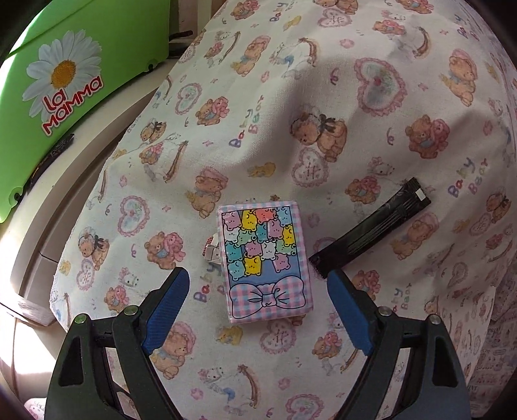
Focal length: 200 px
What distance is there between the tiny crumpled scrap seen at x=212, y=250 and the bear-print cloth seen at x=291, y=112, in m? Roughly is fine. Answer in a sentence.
The distance of the tiny crumpled scrap seen at x=212, y=250 from the bear-print cloth seen at x=291, y=112 is about 0.11 m.
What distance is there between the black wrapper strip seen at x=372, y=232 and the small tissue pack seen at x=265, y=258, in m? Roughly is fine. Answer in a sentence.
The distance of the black wrapper strip seen at x=372, y=232 from the small tissue pack seen at x=265, y=258 is about 0.08 m.
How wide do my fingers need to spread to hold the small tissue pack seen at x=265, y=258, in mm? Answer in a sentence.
The width of the small tissue pack seen at x=265, y=258 is 50 mm.
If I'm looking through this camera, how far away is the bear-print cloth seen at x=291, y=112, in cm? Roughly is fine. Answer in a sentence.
The z-distance from the camera to the bear-print cloth seen at x=291, y=112 is 11 cm.
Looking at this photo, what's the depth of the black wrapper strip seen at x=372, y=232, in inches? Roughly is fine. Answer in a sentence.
Looking through the camera, the black wrapper strip seen at x=372, y=232 is about 5 in away.
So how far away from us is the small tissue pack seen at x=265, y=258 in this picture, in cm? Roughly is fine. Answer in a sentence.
From where the picture was taken, the small tissue pack seen at x=265, y=258 is about 11 cm away.
